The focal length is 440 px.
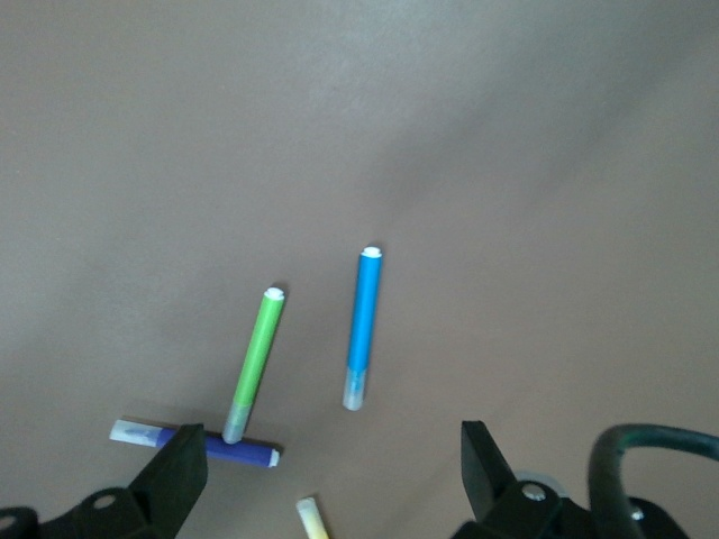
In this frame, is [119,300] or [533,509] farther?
[119,300]

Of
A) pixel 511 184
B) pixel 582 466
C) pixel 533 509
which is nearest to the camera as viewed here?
pixel 533 509

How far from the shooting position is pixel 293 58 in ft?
0.99

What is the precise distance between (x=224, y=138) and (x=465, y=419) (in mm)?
299

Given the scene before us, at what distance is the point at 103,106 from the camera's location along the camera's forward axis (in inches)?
11.65

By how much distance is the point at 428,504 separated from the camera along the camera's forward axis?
1.285 ft

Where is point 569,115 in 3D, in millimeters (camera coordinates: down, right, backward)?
(-118, 157, -327)

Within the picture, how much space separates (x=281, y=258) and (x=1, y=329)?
8.45 inches

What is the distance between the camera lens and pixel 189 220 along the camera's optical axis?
31.7 centimetres

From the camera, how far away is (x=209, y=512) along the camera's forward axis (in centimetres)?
37.1

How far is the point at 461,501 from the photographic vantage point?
0.39m

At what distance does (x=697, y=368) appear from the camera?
1.273ft

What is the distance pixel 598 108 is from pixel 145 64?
329 mm

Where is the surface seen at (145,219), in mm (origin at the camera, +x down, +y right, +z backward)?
(-38, -157, -314)

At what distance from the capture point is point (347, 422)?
0.36 metres

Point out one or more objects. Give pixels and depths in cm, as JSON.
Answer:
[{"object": "blue marker", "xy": [362, 327], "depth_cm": 33.7}]

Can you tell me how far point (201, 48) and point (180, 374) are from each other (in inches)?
9.45
